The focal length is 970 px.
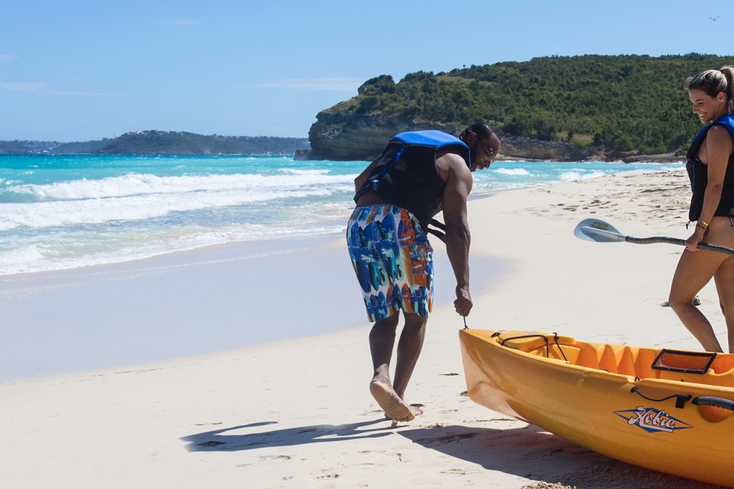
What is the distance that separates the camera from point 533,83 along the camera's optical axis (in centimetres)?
7302

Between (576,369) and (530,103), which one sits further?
(530,103)

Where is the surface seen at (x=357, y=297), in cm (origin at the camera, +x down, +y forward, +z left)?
(48, 862, 7)

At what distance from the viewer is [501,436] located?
417 cm

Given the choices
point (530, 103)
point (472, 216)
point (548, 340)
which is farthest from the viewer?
point (530, 103)

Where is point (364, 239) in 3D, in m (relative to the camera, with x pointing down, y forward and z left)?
(-0.02, 4.26, 0.01)

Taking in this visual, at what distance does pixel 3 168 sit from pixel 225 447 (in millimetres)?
57075

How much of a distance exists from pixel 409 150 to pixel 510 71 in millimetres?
77076

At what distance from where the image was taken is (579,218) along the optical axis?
1564cm

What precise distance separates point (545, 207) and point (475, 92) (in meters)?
54.2

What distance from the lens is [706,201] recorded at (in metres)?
4.08

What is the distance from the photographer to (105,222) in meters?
19.3

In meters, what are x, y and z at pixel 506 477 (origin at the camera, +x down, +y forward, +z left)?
(0.89, 3.60, -0.53)

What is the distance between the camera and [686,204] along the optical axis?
52.5 ft

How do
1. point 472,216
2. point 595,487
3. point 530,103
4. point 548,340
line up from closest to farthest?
point 595,487 < point 548,340 < point 472,216 < point 530,103

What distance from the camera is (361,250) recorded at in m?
4.28

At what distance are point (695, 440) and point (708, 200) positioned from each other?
4.13ft

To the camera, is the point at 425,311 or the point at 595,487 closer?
the point at 595,487

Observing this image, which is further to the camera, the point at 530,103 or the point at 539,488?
the point at 530,103

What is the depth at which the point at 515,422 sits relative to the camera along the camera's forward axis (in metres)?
4.42

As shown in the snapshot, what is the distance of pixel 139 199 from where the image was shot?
28.1 meters

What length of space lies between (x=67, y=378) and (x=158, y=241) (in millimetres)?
9139

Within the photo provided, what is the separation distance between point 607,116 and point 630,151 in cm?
743
